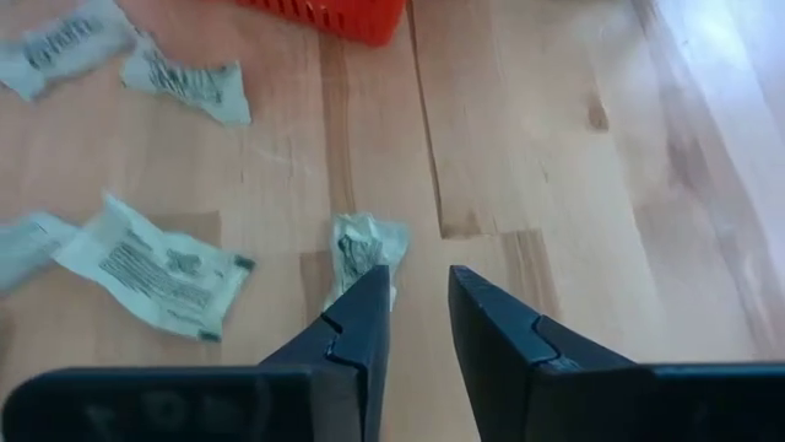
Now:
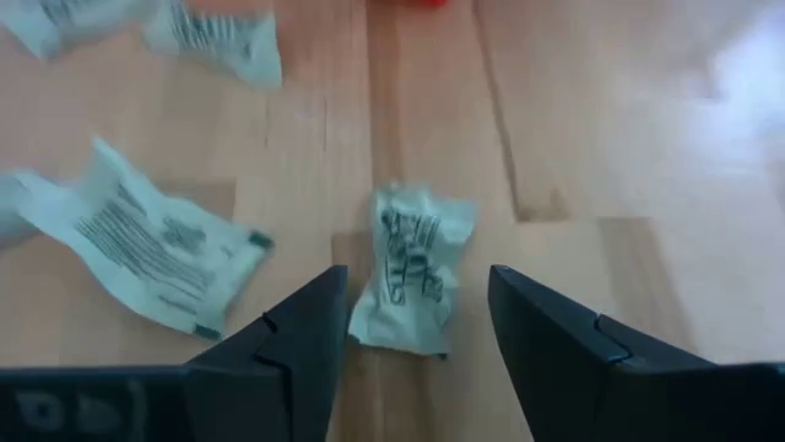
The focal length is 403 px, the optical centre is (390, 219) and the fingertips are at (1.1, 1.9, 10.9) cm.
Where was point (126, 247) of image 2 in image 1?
[140, 276]
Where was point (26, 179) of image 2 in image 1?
[46, 225]
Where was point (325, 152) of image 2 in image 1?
[291, 186]
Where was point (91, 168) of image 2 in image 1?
[103, 217]
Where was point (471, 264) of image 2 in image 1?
[406, 274]
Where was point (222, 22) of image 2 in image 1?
[196, 74]
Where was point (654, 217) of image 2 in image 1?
[542, 229]
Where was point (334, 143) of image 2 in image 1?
[297, 177]
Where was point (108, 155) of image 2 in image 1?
[117, 206]
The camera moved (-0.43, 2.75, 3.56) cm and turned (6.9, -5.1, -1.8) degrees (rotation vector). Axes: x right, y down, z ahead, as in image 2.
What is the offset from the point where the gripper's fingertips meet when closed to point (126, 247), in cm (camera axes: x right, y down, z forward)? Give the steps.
Same point in image 1: (140, 276)
Lens distortion: small
Corrected for the turn = (140, 276) rotated by (-6.9, 5.1, 1.8) degrees = (180, 315)
Shift in y = 315 - 247 = 68 px
Pixels from centre = 315 - 219 = 96 px
Depth = (focal length × move down - pixels from centre × move ahead) / shift = (403 × 2.75 - 96 × 3.56) / 68 = (1108.25 - 341.76) / 68 = 766.49 / 68 = 11.3 cm
Right of the camera = (x - centre x) × depth / focal length = (126 - 390) × 11.3 / 403 = -7.4 cm
Down from the camera = (y - centre y) × depth / focal length = (247 - 219) × 11.3 / 403 = 0.8 cm
From the fingertips = (right, down, depth) - fingertips = (-7.4, 0.8, 11.3) - (1.1, 1.9, 10.9) = (-8.5, -1.1, 0.4) cm
Between the fingers? no
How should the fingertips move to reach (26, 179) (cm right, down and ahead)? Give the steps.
Same point in image 1: (46, 225)
Lens distortion: small
Corrected for the turn = (46, 225) rotated by (-6.9, 5.1, 1.8) degrees = (101, 262)
Shift in y = 262 - 179 = 83 px
Pixels from centre = 262 - 219 = 43 px
Depth = (focal length × move down - pixels from centre × move ahead) / shift = (403 × 2.75 - 43 × 3.56) / 83 = (1108.25 - 153.08) / 83 = 955.17 / 83 = 11.5 cm
Right of the camera ≈ -10.6 cm
Down from the camera ≈ -1.1 cm
From the fingertips = (right, down, depth) - fingertips = (-10.6, -1.1, 11.5) - (1.1, 1.9, 10.9) = (-11.7, -3.0, 0.6) cm
Between the fingers? no
